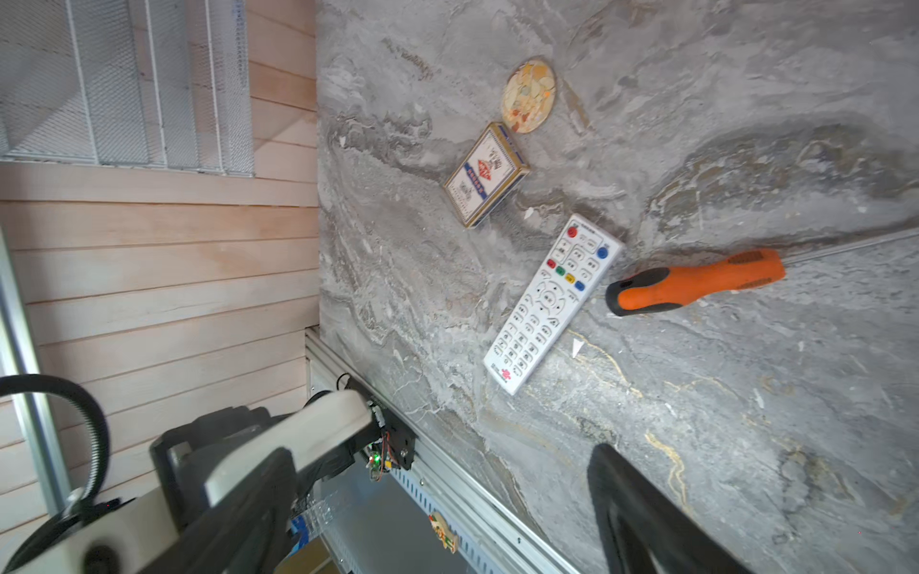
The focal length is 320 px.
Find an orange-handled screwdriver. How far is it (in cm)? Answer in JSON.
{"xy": [697, 288], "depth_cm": 22.0}
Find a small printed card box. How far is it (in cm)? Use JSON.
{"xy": [485, 173], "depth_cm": 33.6}
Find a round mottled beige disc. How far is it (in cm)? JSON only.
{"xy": [528, 96], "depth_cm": 30.4}
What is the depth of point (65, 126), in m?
0.42
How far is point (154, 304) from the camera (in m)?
0.58
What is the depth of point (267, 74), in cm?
60.3
